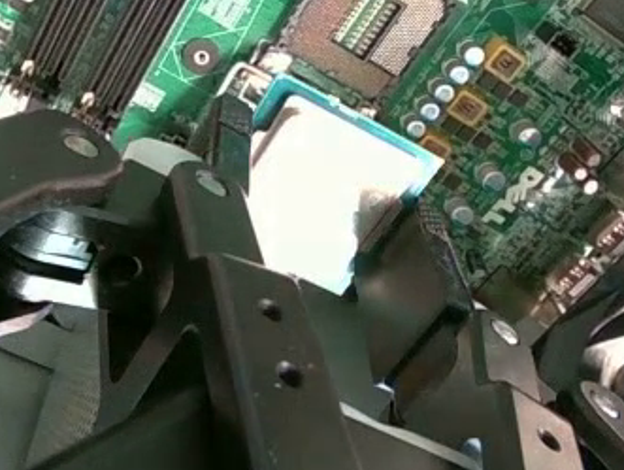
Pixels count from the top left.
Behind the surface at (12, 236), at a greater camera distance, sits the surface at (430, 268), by 4 centimeters.
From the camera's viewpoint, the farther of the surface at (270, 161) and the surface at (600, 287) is the surface at (600, 287).
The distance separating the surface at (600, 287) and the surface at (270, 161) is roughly 14 centimeters.
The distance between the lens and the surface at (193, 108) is 25 centimeters.
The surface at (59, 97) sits 23 centimeters from the camera.
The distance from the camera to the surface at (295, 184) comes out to 15 centimeters.
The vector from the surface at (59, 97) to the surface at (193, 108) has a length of 4 centimeters.
